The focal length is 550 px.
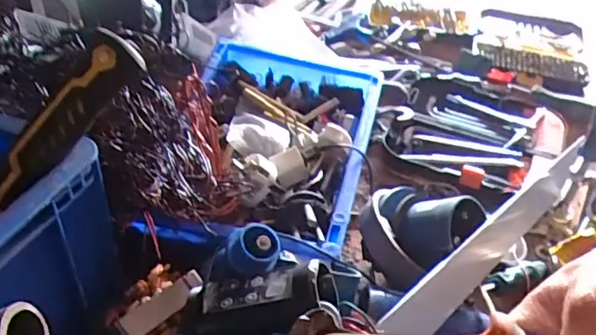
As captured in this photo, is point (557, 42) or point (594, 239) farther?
point (557, 42)

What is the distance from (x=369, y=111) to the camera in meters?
0.66

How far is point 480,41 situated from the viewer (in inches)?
38.87

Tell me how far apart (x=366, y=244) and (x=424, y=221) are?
60mm

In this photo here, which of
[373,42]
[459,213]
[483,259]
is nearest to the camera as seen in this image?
[459,213]

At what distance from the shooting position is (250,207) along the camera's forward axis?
1.721 ft

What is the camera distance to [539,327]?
0.651ft

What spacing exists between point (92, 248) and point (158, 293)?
0.199 ft

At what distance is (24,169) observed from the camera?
362 mm

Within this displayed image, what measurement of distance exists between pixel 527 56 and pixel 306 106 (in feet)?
1.63

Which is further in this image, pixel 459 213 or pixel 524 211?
pixel 524 211

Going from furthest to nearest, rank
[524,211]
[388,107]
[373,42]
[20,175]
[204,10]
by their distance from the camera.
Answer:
1. [373,42]
2. [204,10]
3. [388,107]
4. [524,211]
5. [20,175]

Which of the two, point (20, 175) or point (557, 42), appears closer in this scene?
point (20, 175)

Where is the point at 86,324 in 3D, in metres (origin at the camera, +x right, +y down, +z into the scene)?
(-0.163, 0.121, 0.423)

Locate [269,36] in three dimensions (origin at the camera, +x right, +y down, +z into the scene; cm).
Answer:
(-4.8, -22.3, 93.7)

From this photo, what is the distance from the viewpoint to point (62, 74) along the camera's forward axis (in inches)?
17.67

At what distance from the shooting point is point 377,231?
20.06 inches

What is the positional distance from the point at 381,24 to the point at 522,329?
34.39 inches

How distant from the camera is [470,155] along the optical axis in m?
0.71

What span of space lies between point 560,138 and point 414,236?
365 millimetres

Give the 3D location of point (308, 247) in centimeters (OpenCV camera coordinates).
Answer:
(0.9, 6.8, 46.5)

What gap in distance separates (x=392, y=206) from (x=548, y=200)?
0.783 ft

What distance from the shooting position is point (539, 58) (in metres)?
0.95
